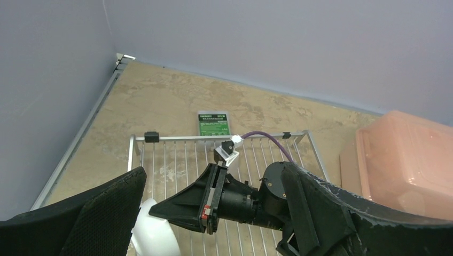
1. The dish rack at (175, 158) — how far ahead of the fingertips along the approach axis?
247mm.
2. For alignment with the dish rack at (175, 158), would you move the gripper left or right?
Left.
